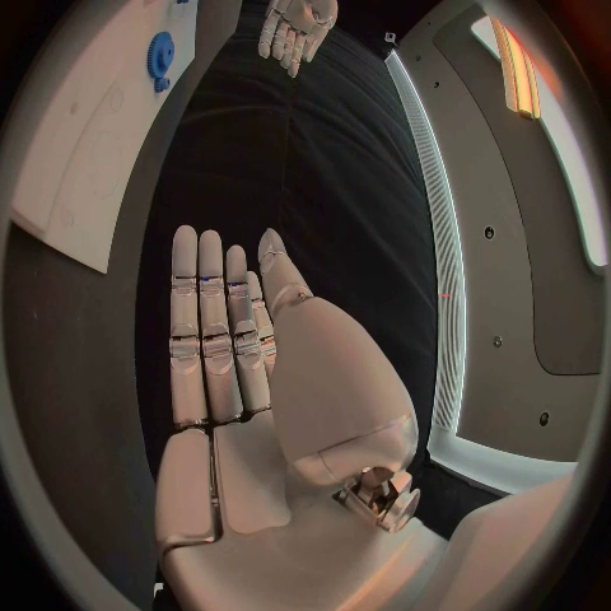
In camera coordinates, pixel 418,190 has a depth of 104.9 cm.
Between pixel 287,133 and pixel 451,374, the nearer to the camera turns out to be pixel 287,133.
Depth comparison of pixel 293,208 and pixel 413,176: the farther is pixel 413,176.
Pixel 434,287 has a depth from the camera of 104.5 cm.
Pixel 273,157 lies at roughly 57.0 cm from the camera.
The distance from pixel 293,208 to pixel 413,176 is 114.6 cm.
